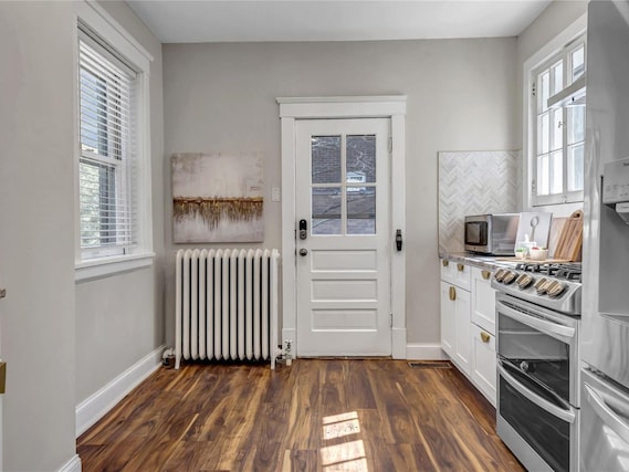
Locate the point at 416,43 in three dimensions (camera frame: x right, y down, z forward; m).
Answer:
(0.82, -1.55, 3.36)

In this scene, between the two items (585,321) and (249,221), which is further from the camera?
(249,221)

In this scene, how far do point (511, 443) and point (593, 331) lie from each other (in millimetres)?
941

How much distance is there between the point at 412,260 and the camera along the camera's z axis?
133 inches

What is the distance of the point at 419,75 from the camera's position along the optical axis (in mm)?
3364

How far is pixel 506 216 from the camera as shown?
9.27 ft

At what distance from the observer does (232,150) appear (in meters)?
3.38

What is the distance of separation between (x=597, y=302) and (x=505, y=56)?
275cm

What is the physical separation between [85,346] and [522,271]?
229cm

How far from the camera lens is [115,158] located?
280 centimetres

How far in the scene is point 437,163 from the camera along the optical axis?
337 cm

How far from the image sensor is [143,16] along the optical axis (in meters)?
2.93

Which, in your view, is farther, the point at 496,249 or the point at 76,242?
the point at 496,249

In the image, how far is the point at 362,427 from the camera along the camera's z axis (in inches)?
87.1

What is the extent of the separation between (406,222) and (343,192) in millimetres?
565

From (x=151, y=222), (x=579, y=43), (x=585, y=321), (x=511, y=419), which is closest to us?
(x=585, y=321)

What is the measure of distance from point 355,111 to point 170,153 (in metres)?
1.54

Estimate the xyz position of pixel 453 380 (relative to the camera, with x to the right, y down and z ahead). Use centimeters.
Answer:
(97, 101, 290)

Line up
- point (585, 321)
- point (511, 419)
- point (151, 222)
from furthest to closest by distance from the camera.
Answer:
point (151, 222) → point (511, 419) → point (585, 321)

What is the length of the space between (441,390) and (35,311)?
233cm

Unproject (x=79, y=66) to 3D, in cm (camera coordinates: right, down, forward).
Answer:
(-132, -95, 231)

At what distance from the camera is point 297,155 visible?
11.1ft

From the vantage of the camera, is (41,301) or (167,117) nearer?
(41,301)
